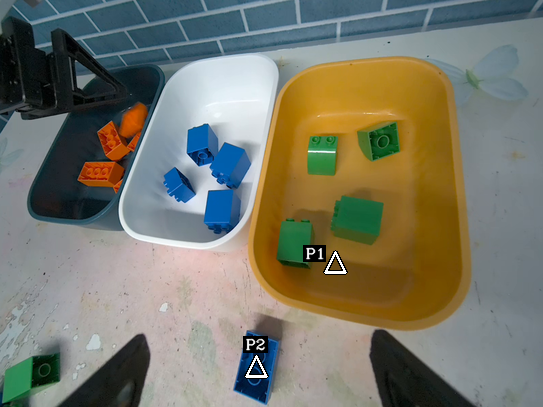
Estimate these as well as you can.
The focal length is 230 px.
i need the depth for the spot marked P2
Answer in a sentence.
It's roughly 8.3 inches from the lens.
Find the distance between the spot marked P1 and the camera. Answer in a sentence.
Its depth is about 9.7 inches.
